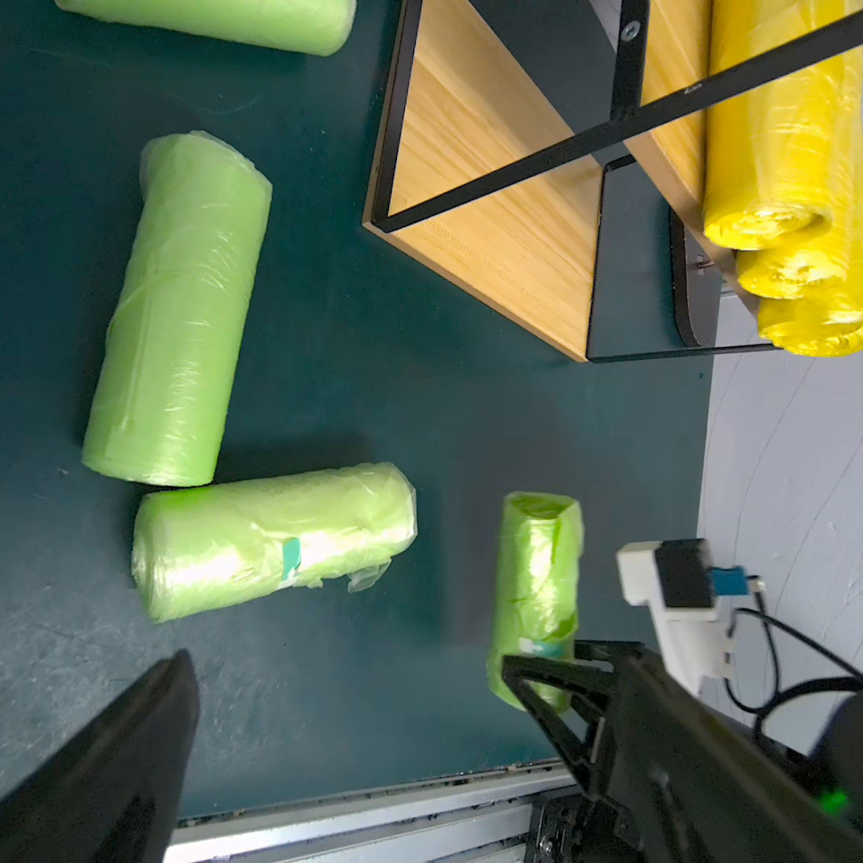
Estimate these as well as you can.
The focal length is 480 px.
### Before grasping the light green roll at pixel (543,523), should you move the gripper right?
yes

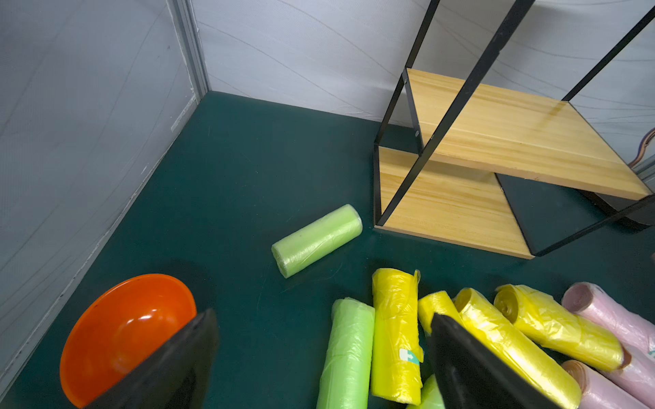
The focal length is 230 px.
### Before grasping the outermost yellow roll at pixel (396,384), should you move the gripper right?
yes

